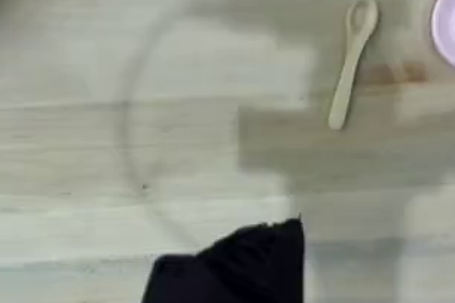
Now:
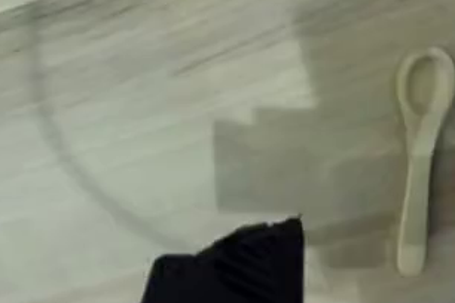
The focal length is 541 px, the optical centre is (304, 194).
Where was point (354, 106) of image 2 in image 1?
[321, 20]
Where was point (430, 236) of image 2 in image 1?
[350, 110]
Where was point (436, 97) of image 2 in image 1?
[366, 24]
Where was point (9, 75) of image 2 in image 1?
out of view
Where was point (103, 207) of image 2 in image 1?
[163, 49]
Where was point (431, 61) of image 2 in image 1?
[366, 3]
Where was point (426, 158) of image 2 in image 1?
[354, 60]
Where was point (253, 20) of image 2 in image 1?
out of view
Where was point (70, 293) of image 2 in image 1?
[124, 103]
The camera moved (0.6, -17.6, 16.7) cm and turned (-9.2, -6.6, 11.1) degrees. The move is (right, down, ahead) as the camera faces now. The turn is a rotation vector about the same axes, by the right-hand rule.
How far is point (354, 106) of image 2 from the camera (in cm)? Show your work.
In image 1: (321, 20)
Lens distortion: small
With the camera's turn undone = (321, 20) rotated by (9.2, 6.6, -11.1) degrees = (342, -89)
Parallax in y = -89 − 106 = -195 px
Pixels from centre = -89 − 194 = -283 px
Depth = (focal length × move down − pixels from centre × move ahead) / parallax = (541 × (-17.6) − (-283) × 16.7) / (-195) = (-9521.6 − (-4726.1)) / (-195) = -4795.5 / (-195) = 24.6 cm
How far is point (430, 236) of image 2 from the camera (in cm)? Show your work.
In image 1: (350, 110)
Lens distortion: small
With the camera's turn undone = (350, 110) rotated by (9.2, 6.6, -11.1) degrees = (390, 2)
Parallax in y = 2 − 236 = -234 px
Pixels from centre = 2 − 194 = -192 px
Depth = (focal length × move down − pixels from centre × move ahead) / parallax = (541 × (-17.6) − (-192) × 16.7) / (-234) = (-9521.6 − (-3206.4)) / (-234) = -6315.2 / (-234) = 27.0 cm
